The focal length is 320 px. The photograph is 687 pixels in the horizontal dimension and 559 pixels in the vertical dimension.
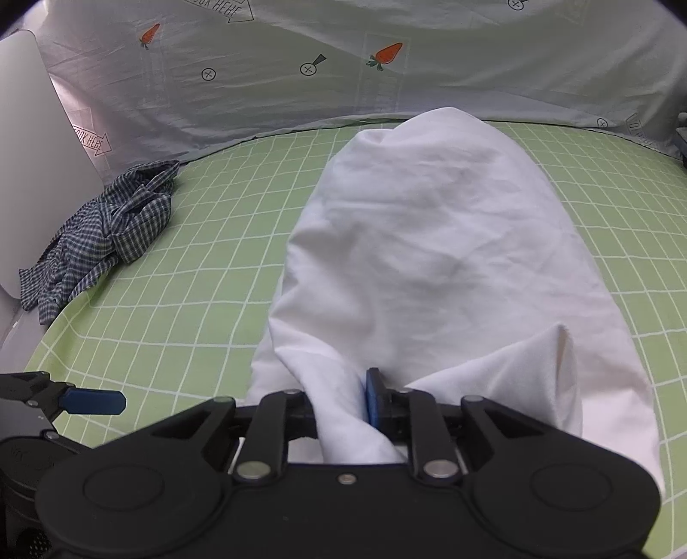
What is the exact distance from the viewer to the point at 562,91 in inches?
16.56

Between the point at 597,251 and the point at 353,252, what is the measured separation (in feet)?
0.886

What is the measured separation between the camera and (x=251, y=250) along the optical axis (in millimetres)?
324

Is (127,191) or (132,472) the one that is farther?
(127,191)

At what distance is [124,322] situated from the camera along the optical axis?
0.293m

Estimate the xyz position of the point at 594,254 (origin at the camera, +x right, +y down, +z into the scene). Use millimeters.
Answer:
(242, -45, 249)

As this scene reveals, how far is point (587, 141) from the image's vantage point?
0.409 metres

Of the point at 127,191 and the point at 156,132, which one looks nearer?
the point at 127,191

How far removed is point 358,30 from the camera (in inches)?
15.66

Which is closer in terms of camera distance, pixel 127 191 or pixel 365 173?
pixel 365 173

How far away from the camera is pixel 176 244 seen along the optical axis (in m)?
0.366

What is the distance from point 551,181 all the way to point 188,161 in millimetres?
665

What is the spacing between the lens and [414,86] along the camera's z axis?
477mm

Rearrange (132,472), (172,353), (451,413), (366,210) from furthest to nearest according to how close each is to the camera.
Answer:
(172,353) → (366,210) → (451,413) → (132,472)

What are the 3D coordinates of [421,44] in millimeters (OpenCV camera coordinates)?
(123, -440, 414)

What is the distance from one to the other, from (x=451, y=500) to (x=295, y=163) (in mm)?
475

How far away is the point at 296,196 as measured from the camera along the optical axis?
1.243ft

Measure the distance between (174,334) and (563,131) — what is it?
2.235 feet

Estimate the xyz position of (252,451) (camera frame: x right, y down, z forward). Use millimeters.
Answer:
(-21, 33, 61)

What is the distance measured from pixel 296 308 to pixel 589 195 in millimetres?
393

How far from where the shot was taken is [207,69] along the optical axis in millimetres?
440

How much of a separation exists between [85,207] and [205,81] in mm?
328

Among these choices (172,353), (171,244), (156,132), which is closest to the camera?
(172,353)
